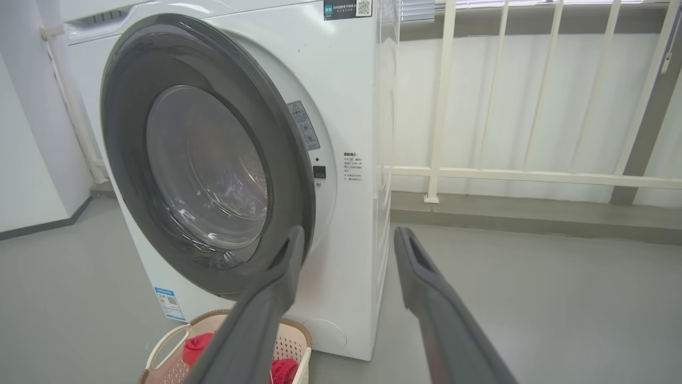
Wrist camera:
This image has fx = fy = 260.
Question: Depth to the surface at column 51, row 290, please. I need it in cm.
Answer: Roughly 92.7 cm.

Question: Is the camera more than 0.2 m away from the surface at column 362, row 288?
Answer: Yes.

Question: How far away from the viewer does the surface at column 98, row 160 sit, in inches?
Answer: 67.2 in, roughly.

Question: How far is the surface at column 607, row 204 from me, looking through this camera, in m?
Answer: The camera is 1.222 m from the surface at column 607, row 204.

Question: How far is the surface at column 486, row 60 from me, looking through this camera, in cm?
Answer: It's about 110.5 cm away.

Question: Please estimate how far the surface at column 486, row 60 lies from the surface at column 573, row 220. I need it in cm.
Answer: Somewhere around 79.3 cm.

